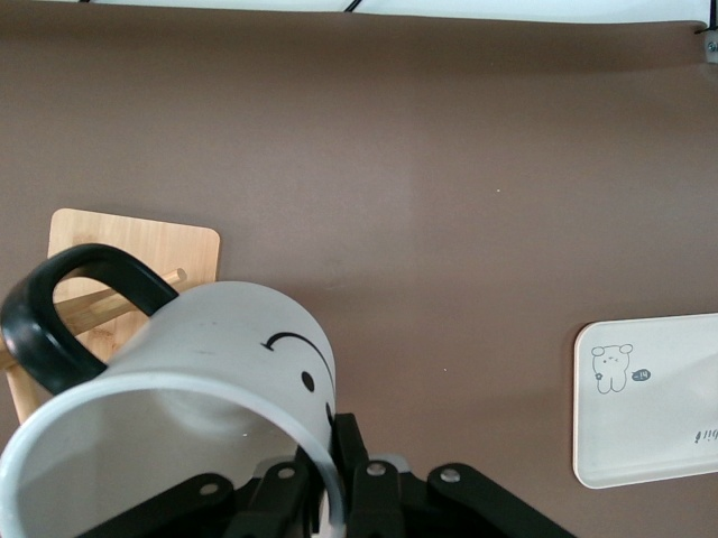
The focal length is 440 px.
Question: I'm checking: point (478, 365) further than 10 inches from the camera?
Answer: yes

Question: Which of point (558, 465) or point (203, 467) is the shorter distance from the camera?
Answer: Point (203, 467) is in front.

Question: What's the camera depth reading for point (365, 488)?
Answer: 4.2 inches.

Question: In this image, which is closer: point (171, 183) or point (508, 473)?
Answer: point (171, 183)

Question: Estimate how far from the lens point (530, 163) is.
Answer: Depth: 20.3 inches.

